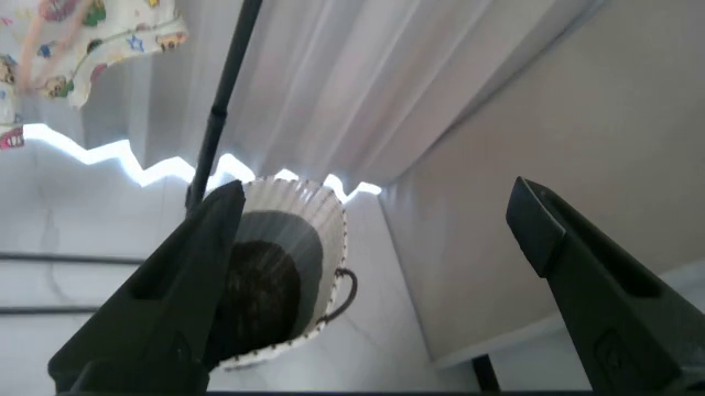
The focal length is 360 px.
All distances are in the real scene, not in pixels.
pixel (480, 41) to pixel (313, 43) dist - 50 cm
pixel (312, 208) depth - 97 cm
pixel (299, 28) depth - 97 cm
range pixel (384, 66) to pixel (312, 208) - 50 cm
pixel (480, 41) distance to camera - 105 cm
